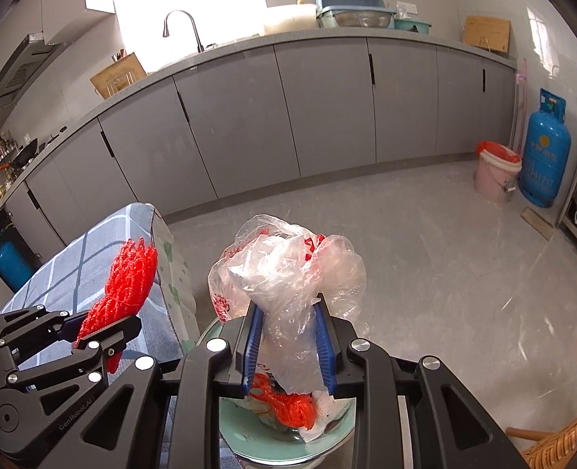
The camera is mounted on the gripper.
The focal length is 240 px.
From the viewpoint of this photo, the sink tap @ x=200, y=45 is 956 millimeters away.
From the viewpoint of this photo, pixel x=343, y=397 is 64 millimeters away.
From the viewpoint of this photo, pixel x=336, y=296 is 114 millimeters away.
